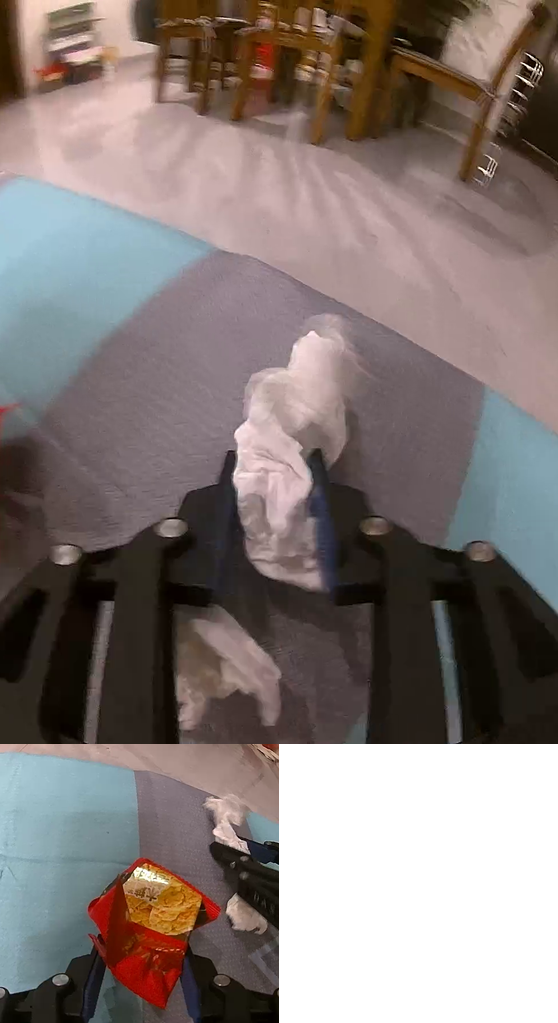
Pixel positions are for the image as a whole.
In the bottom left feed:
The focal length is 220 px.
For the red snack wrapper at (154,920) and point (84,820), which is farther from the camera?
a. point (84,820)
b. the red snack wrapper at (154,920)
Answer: a
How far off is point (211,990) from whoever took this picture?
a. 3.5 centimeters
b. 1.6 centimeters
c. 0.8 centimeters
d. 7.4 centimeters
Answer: d
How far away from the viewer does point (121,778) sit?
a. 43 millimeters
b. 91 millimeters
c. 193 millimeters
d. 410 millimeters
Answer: c
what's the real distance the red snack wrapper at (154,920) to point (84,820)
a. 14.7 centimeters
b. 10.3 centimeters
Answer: b
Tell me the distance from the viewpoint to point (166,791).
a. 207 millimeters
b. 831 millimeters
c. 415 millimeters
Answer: a
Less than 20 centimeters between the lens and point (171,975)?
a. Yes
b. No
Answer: a
